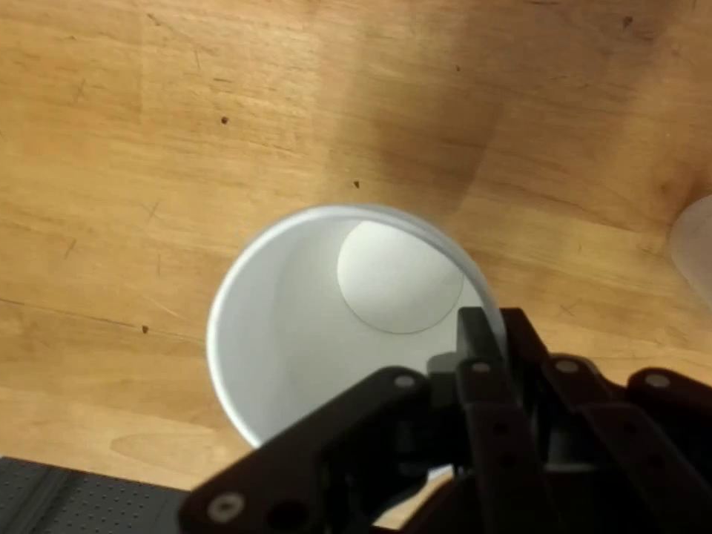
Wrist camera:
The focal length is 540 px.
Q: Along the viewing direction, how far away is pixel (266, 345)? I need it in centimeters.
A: roughly 20.3 centimetres
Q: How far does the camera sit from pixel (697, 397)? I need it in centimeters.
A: roughly 10.9 centimetres
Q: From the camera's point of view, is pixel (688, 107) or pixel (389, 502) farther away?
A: pixel (688, 107)
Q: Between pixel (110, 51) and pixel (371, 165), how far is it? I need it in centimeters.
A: roughly 17.4 centimetres
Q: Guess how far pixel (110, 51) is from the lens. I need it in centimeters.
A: roughly 34.6 centimetres
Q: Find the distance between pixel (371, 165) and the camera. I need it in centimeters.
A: roughly 35.5 centimetres
